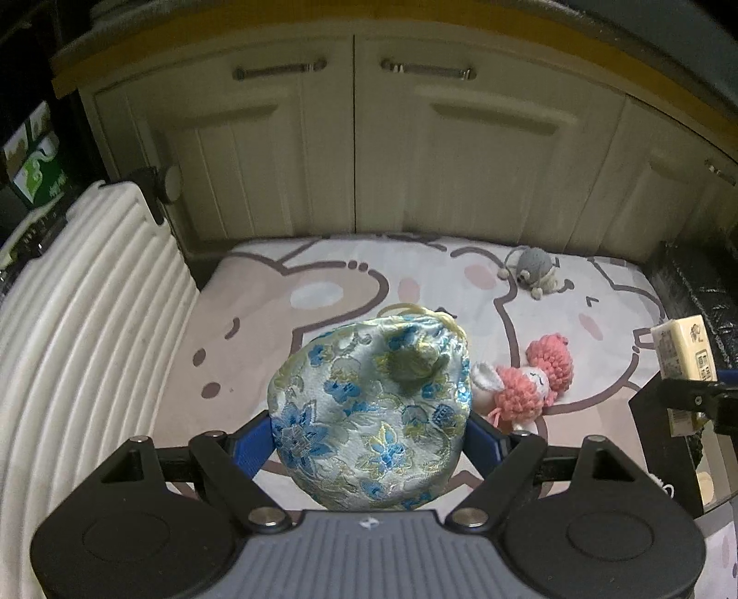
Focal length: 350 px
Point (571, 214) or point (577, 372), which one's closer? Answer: Point (577, 372)
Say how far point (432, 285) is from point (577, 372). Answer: 8 in
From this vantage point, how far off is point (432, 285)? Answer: 16 in
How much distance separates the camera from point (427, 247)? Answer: 17 in
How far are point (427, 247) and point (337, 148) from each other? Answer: 7 in
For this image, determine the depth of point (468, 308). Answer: 15 in
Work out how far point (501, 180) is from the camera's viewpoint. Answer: 15 in
